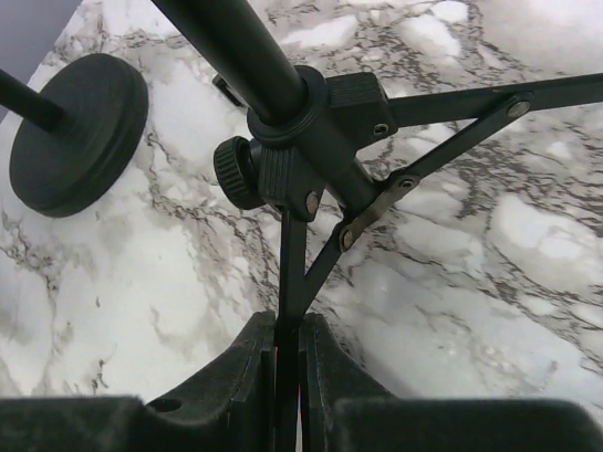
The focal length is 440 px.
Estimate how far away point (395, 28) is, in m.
0.192
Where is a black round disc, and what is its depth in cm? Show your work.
Location: (63, 168)
Opposite edges: (34, 209), (124, 61)
Apparent size = sqrt((124 - 34)**2 + (209 - 61)**2) = 173 px
Real size ~ 10.5 cm
Distance from the camera = focal length * real size / apparent size = 440 * 10.5 / 173 = 26.7 cm
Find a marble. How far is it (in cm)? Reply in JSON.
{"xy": [508, 281], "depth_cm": 14.0}
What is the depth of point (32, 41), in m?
0.369
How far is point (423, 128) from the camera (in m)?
0.170
